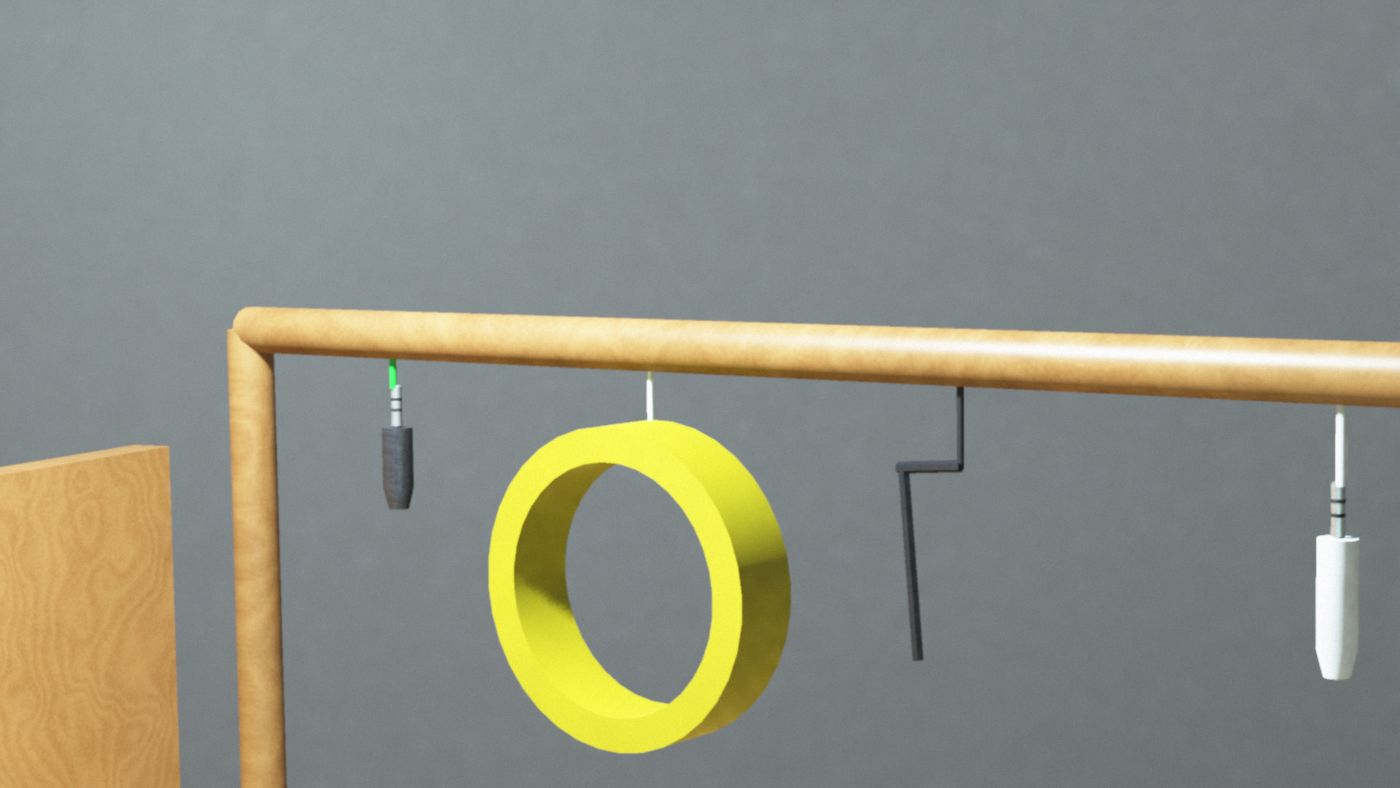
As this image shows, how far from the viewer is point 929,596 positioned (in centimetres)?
385.2

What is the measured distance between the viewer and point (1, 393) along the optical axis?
360.2 centimetres

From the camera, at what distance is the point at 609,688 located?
746 millimetres

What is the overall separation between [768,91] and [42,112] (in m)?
1.08

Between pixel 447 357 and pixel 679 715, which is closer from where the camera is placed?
pixel 679 715

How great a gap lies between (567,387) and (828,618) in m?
0.55

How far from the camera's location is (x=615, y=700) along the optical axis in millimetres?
739

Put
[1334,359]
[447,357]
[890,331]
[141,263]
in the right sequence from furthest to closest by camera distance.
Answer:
[141,263]
[447,357]
[890,331]
[1334,359]

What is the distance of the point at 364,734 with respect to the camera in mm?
3728

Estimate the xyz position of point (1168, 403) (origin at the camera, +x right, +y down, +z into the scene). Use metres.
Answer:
(0.744, 0.015, 3.888)

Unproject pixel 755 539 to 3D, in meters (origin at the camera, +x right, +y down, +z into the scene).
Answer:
(0.016, 0.042, 0.699)

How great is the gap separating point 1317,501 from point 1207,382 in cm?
344.6

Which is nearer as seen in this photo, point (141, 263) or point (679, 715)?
point (679, 715)

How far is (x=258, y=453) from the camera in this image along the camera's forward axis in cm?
84.2

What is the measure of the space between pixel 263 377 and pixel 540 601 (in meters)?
0.15

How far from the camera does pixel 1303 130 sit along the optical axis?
3.89m

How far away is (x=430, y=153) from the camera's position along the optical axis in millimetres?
3672

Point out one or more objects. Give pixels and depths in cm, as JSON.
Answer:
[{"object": "hex key", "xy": [909, 541], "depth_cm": 67.8}]
